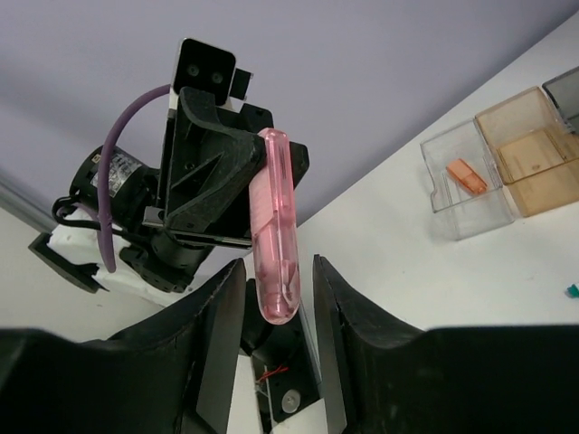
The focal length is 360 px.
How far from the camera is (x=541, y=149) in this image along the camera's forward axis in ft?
1.53

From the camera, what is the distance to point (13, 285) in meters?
0.73

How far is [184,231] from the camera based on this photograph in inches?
8.05

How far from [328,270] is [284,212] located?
33mm

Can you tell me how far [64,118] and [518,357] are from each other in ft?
2.27

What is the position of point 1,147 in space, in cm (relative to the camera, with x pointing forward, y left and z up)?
(58.2, 47.8, 11.8)

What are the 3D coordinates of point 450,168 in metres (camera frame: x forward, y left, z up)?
(0.529, -0.236, 0.076)

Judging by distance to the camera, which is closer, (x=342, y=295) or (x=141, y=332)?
(x=141, y=332)

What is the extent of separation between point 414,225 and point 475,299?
156 mm

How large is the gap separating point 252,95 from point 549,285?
1.643ft

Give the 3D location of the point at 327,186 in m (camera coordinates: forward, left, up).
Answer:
(0.722, -0.072, 0.066)

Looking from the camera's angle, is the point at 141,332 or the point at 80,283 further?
the point at 80,283

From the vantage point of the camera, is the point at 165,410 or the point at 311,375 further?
the point at 311,375

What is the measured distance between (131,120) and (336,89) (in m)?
0.35

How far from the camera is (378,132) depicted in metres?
0.68

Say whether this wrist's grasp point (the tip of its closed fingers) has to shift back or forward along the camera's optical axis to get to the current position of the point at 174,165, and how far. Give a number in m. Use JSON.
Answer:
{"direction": "forward", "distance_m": 0.068}

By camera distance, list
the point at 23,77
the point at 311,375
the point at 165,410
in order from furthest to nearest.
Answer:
the point at 23,77 > the point at 311,375 > the point at 165,410

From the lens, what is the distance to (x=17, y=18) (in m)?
0.50

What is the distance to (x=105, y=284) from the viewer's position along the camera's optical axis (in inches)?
19.87

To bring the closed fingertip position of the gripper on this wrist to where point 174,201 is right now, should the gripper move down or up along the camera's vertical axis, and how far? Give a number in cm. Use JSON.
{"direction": "up", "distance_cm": 3.0}

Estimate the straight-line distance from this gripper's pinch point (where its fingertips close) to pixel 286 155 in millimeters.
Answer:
48

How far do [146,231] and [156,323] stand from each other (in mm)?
239

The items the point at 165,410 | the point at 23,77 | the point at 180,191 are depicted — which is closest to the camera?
the point at 165,410

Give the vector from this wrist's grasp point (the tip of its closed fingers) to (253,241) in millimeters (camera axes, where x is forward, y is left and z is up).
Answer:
(1, 11, 10)

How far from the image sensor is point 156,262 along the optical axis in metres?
0.32

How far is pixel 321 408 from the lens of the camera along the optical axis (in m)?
0.43

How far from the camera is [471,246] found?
442 mm
